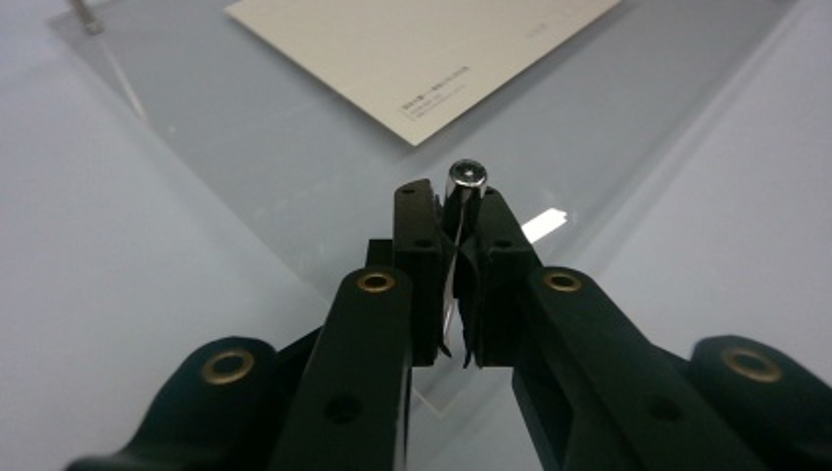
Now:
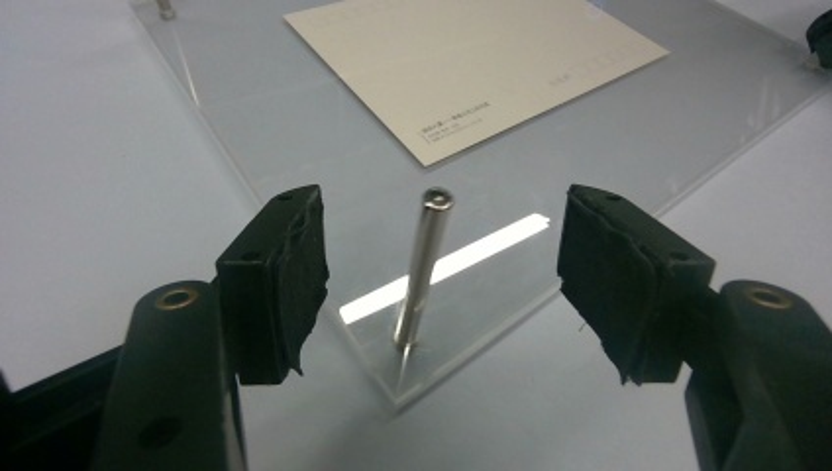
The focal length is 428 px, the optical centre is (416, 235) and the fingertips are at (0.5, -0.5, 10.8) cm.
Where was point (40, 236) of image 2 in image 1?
out of view
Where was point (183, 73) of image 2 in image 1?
[124, 91]
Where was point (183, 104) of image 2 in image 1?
[129, 125]
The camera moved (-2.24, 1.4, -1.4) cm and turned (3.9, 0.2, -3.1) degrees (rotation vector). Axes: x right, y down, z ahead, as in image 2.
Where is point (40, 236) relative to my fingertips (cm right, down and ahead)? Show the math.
Match in image 1: out of view, so can't triangulate
Estimated depth ≈ 16.8 cm
Right of the camera ≈ -15.0 cm
Down from the camera ≈ 0.0 cm
Offset = (right, down, depth) - fingertips = (-15.0, 0.0, 16.8) - (0.5, -0.5, 10.8) = (-15.5, 0.5, 6.0) cm
Would closing now pinch that exact spot? no
